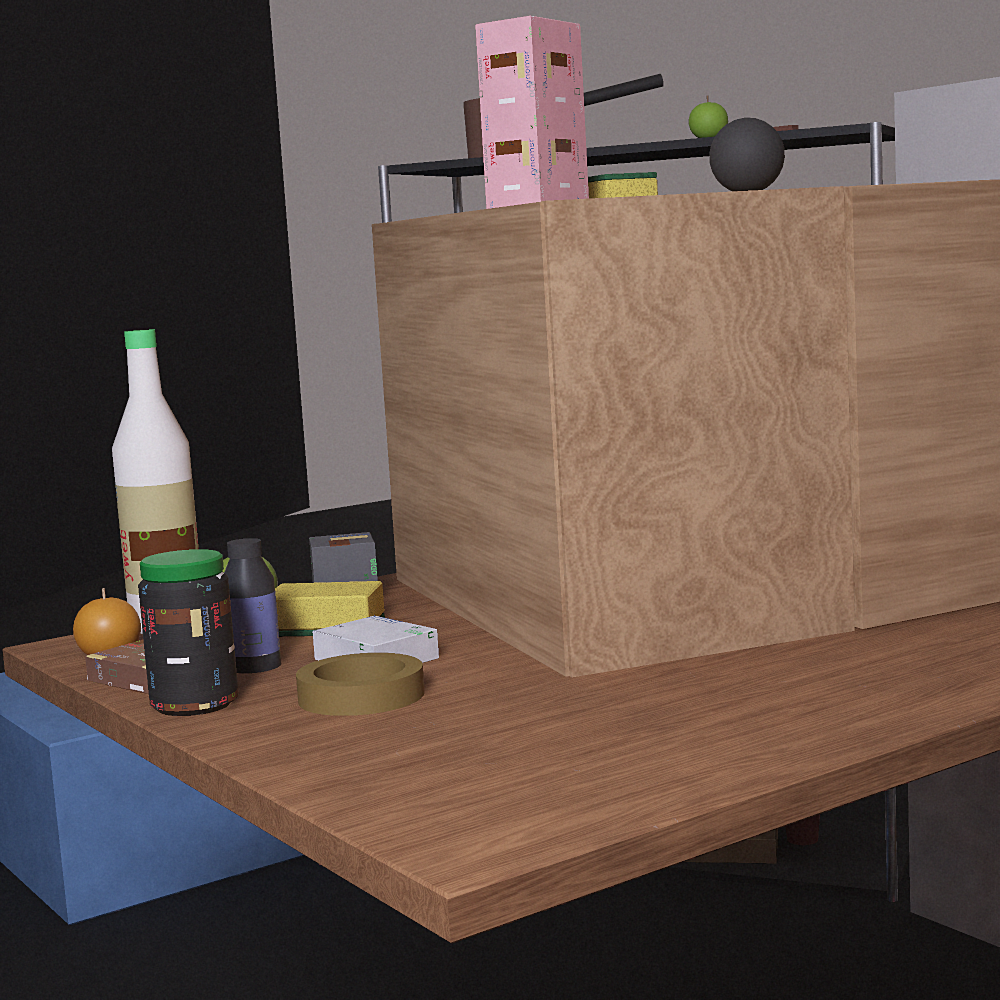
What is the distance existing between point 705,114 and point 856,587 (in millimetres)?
1183

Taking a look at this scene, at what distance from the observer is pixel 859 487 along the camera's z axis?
4.555ft

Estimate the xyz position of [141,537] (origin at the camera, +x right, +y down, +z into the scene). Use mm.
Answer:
(-356, 37, 1554)

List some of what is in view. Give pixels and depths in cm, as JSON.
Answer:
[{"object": "bottle", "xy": [150, 469], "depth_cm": 154.3}]

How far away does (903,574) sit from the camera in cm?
142.3

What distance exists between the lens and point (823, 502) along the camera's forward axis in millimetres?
1387

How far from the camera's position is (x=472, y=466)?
1483mm

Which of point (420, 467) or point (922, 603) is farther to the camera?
point (420, 467)

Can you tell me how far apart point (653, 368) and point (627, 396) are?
33 millimetres

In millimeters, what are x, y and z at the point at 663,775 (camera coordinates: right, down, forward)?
(111, 187, 1063)

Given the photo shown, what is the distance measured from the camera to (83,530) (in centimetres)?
536.1

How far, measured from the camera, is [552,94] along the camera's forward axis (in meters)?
1.509

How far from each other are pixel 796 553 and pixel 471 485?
31.5 cm

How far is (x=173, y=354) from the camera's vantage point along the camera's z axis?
19.105 ft

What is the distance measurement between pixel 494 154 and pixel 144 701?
2.024 feet

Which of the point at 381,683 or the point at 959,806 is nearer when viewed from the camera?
the point at 381,683

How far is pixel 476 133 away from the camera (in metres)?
2.550
